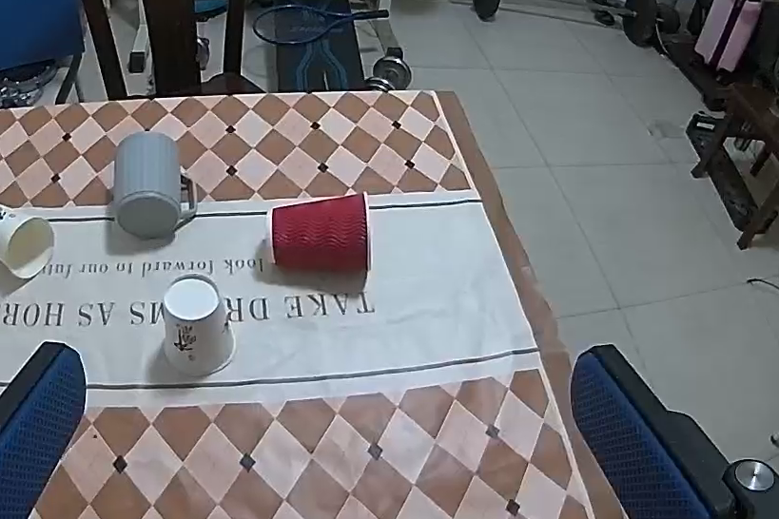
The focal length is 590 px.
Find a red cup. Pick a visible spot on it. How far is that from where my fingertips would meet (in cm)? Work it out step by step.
Where the fingertips would meet: at (332, 339), depth ≈ 12.9 cm
Red cup: at (322, 237), depth ≈ 59.7 cm
Forward = object depth - fingertip depth = 59.7 - 12.9 = 46.8 cm
Right of the fingertips ≈ -0.6 cm
Down from the fingertips ≈ 2.3 cm
Total distance = sqrt(forward^2 + right^2 + down^2) = sqrt(46.8^2 + (-0.6)^2 + 2.3^2) = 46.9 cm
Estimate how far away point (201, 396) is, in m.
0.52
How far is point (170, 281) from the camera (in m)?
0.61
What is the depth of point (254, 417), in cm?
51.0
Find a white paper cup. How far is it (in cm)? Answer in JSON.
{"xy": [22, 240], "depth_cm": 57.2}
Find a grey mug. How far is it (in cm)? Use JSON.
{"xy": [153, 193], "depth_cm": 60.7}
